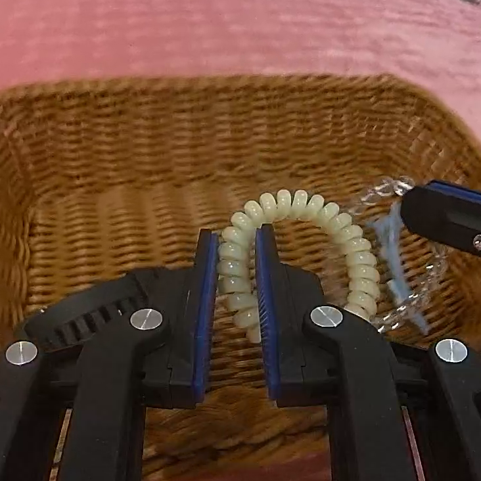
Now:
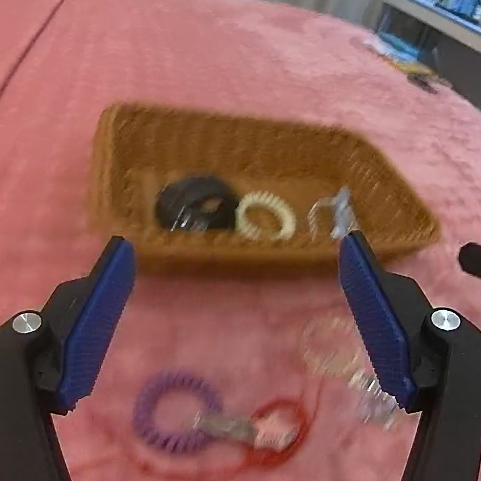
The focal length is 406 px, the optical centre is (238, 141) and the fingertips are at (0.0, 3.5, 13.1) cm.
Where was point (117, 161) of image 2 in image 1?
out of view
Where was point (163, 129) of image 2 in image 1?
[85, 118]
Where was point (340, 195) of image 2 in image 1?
[400, 190]
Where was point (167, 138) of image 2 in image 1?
[95, 133]
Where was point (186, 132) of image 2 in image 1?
[125, 118]
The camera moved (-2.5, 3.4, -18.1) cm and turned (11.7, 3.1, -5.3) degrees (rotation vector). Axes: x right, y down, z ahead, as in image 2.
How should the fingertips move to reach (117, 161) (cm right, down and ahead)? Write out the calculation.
Match in image 1: out of view, so can't triangulate
Depth ≈ 32.5 cm
Right of the camera ≈ -10.0 cm
Down from the camera ≈ 1.7 cm
From the fingertips = (right, down, depth) − fingertips = (-10.0, 1.7, 32.5) − (0.0, 3.5, 13.1) = (-10.0, -1.8, 19.4) cm
Between the fingers? no
